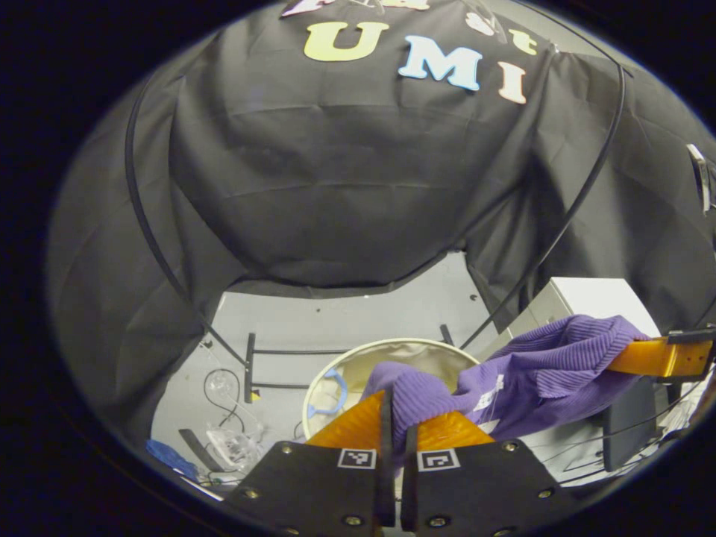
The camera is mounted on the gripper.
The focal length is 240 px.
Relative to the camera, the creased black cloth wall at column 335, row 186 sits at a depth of 824 mm.
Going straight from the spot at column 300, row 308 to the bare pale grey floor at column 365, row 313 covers 270 mm.
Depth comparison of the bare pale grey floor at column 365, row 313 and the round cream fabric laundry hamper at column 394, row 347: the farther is the bare pale grey floor.
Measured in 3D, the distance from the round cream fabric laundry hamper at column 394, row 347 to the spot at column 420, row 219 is 717 mm.
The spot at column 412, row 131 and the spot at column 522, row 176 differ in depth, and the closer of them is the spot at column 412, row 131.
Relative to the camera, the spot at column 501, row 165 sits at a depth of 896 mm.
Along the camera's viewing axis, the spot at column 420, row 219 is 969 mm out.
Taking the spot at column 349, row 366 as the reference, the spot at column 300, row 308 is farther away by 560 mm.
